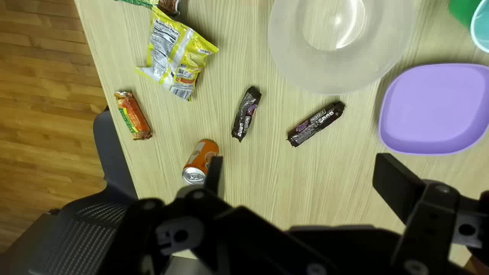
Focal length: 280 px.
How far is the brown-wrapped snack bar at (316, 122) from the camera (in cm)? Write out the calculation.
Real size ≈ 13.3 cm
Edges: (289, 141), (343, 104)
Size in the image = sqrt((343 - 289)^2 + (141 - 104)^2) = 65 px
Depth = focal length * real size / size in the image = 280 * 13.3 / 65 = 57.3 cm
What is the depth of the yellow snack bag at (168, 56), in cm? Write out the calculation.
Real size ≈ 12.4 cm
Edges: (154, 80), (187, 26)
Size in the image = sqrt((187 - 154)^2 + (80 - 26)^2) = 63 px
Depth = focal length * real size / size in the image = 280 * 12.4 / 63 = 55.1 cm
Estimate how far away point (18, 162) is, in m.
1.992
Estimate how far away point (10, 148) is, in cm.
192.4
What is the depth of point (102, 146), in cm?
112.2
